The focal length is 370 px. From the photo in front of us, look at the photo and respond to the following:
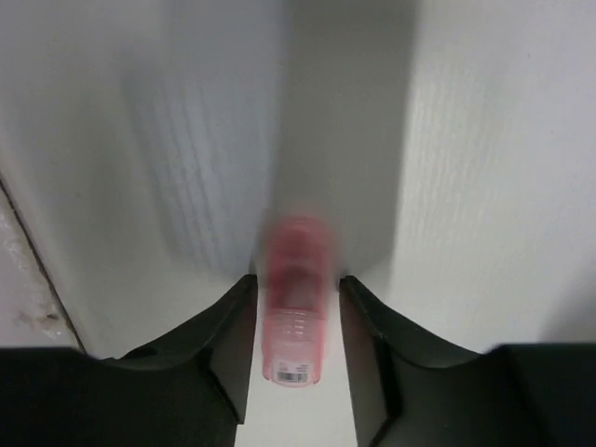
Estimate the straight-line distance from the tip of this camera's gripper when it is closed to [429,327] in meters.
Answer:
0.062

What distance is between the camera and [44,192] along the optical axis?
5.09 inches

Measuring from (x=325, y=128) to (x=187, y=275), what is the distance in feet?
0.262

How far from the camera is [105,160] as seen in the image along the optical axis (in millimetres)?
123

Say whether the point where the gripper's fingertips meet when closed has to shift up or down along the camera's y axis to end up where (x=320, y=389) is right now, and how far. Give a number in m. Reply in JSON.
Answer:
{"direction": "down", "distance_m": 0.059}

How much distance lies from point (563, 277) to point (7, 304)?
22.9cm

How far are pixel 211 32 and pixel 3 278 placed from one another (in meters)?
0.130

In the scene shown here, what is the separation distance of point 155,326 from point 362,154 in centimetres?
11.8

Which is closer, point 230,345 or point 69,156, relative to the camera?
point 230,345

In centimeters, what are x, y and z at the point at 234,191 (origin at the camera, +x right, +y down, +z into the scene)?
(-2.4, -1.3, 12.7)

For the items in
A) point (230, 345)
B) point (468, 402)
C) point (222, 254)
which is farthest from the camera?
point (222, 254)

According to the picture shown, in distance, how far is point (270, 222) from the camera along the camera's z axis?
0.132m

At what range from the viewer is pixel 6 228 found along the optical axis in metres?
0.135

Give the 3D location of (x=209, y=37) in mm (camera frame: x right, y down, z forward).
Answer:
(-27, -54, 103)

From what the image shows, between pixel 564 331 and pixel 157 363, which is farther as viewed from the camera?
pixel 564 331

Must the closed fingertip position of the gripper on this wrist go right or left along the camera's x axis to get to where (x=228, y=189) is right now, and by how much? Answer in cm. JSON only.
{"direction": "left", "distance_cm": 2.4}

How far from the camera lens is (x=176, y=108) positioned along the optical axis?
4.46 inches

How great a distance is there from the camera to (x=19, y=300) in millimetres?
153

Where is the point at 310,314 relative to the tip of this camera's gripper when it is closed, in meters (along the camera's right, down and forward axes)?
(0.005, 0.013, -0.003)

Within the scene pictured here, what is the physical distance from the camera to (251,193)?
127 millimetres

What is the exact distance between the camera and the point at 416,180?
0.123 meters

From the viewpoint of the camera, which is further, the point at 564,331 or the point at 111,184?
the point at 564,331

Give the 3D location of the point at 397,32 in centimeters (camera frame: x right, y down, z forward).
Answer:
(2.6, -5.4, 10.1)

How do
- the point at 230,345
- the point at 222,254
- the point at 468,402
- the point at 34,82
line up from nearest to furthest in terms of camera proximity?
the point at 468,402 < the point at 230,345 < the point at 34,82 < the point at 222,254

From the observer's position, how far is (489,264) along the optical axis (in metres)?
0.141

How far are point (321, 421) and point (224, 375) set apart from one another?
0.138m

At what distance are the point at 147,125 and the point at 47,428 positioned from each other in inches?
4.07
